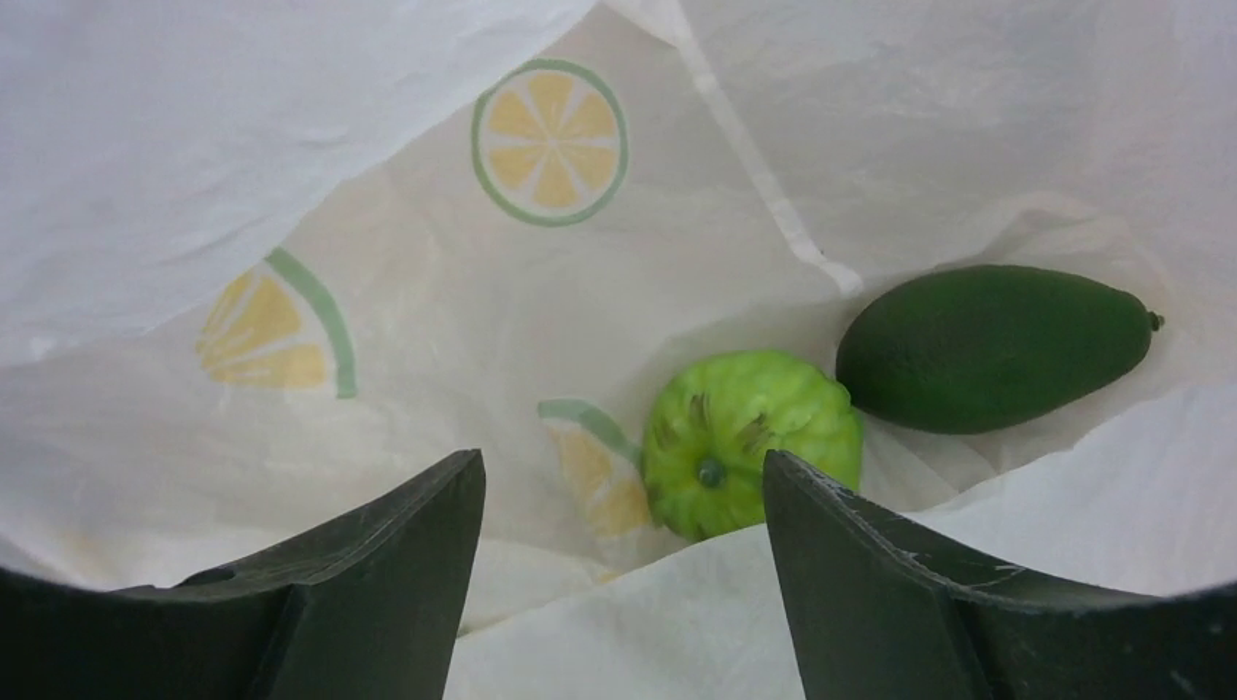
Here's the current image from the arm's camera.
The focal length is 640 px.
width of the dark green fruit at pixel (992, 347): 5.7cm
the dark green fruit at pixel (992, 347) real-world length: 10.4cm
the ribbed pale-green fruit at pixel (751, 438) depth from viewpoint: 21.0cm
camera depth of the dark green fruit at pixel (992, 347): 20.7cm
